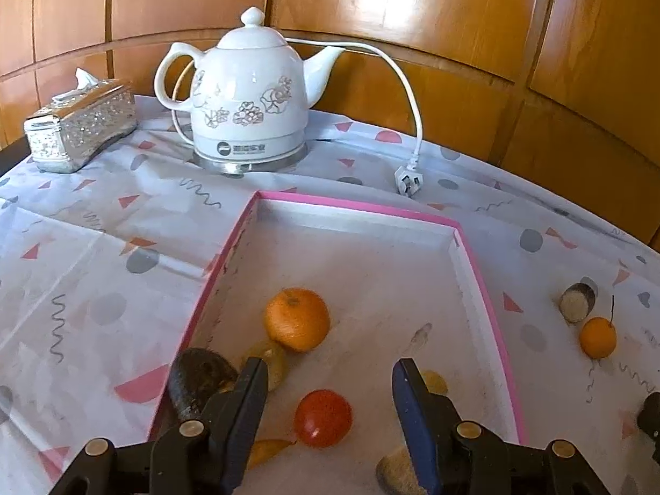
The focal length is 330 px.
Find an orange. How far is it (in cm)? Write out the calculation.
Position in the image: (297, 321)
Opposite edges: (269, 302), (326, 334)
Apparent span = sqrt((326 - 269)^2 + (334 - 302)^2) = 65 px
True span ≈ 3.7 cm
Depth = focal length * true span / apparent span = 330 * 3.7 / 65 = 18.8 cm
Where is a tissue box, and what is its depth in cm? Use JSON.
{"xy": [70, 130], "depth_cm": 31.7}
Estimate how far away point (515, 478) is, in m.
0.06
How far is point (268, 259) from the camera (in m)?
0.26
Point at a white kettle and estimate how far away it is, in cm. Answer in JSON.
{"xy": [252, 95], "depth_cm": 30.4}
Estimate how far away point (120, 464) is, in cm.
6.1
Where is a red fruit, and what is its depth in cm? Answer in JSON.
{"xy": [324, 414], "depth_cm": 14.9}
